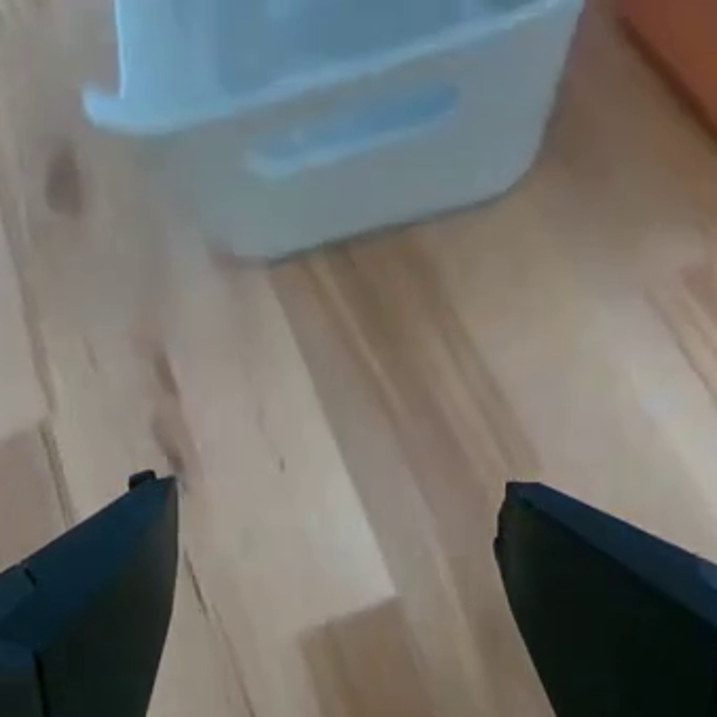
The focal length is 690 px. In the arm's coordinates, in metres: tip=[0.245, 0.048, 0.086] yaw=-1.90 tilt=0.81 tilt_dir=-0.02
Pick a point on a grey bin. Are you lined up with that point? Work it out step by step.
Grey bin: at (333, 87)
Spot straight below the gripper: (422, 579)
Gap right in the picture ≈ -0.005 m
Gap up in the picture ≈ 0.109 m
Picture right, in the arm's axes = (cos(yaw), sin(yaw)) = (cos(-1.90), sin(-1.90)) = (-0.323, -0.946)
Picture up, in the arm's axes = (-sin(yaw), cos(yaw)) = (0.946, -0.323)
Move = gap right × picture right + gap up × picture up = -0.005 × (-0.323, -0.946) + 0.109 × (0.946, -0.323) = (0.105, -0.030) m
Target = tip + move = (0.245, 0.048) + (0.105, -0.030) = (0.350, 0.018) m
Length of the move = √(0.105² + (-0.030)²) = 0.109 m
Lined up (within 0.02 m)? 0.109 ≥ 0.02, so no
